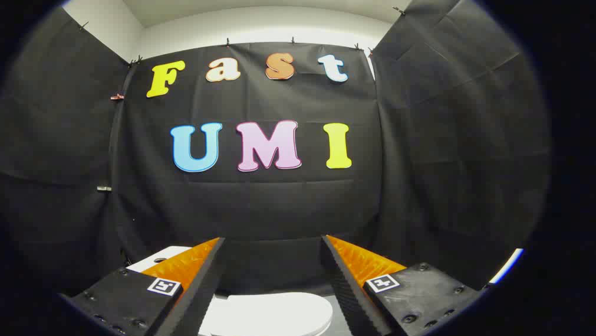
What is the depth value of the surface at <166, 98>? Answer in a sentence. In camera coordinates, the surface at <166, 98> has a depth of 107.0 cm.
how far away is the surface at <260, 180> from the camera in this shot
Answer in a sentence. From where the picture was taken, the surface at <260, 180> is about 104.4 cm away.
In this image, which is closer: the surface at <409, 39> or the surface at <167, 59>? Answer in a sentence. Of the surface at <409, 39> and the surface at <167, 59>, the shallower in depth is the surface at <409, 39>.
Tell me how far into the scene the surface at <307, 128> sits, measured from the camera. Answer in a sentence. The distance from the camera to the surface at <307, 128> is 117.9 cm.
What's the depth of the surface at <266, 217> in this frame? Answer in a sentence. The range from the camera to the surface at <266, 217> is 102.2 cm.
